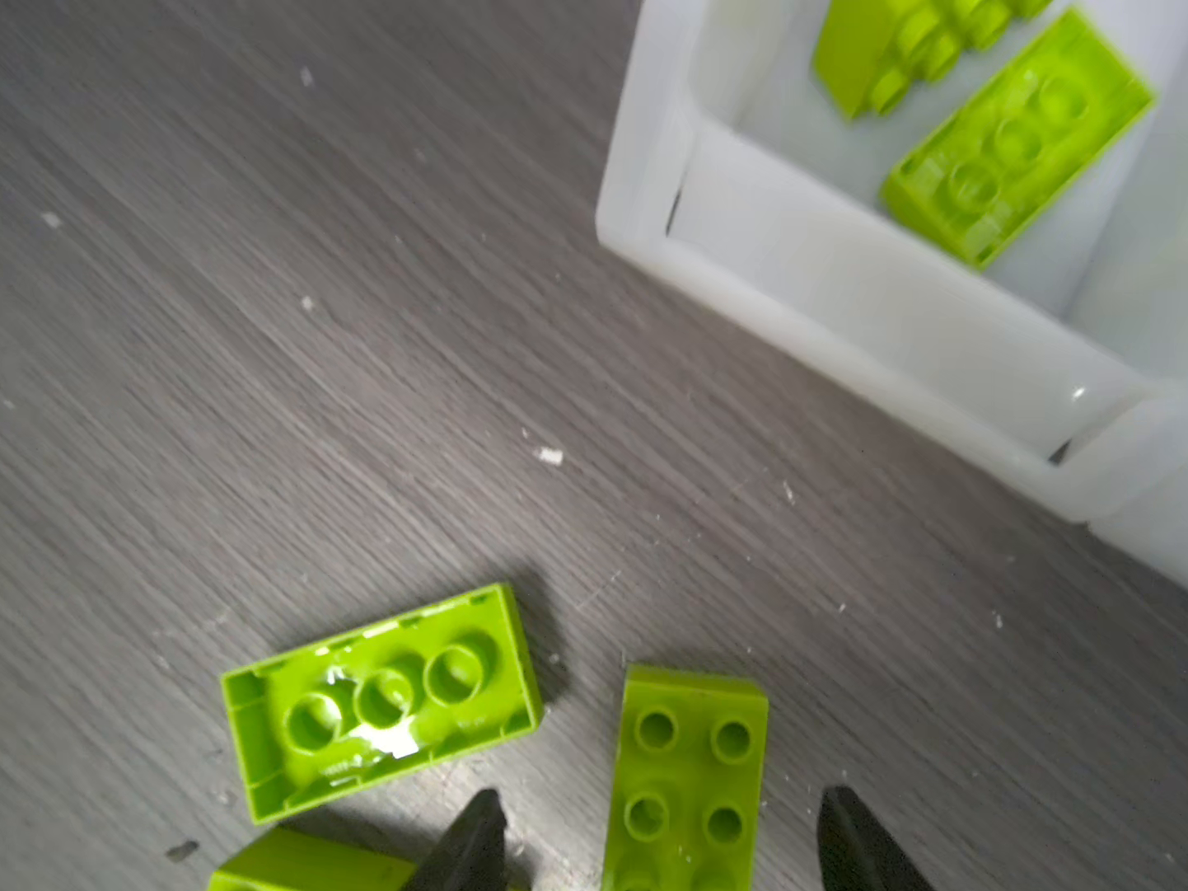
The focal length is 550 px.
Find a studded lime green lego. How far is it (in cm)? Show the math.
Location: (1056, 108)
Edge pixels: (972, 100), (1061, 192)
Size in pixels = √((1061 - 972)² + (192 - 100)²) = 128 px
Actual size ≈ 3.1 cm
Depth = focal length × actual size / size in pixels = 550 × 3.1 / 128 = 13.3 cm
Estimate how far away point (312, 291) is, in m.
0.143
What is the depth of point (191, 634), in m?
0.136
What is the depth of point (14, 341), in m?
0.140
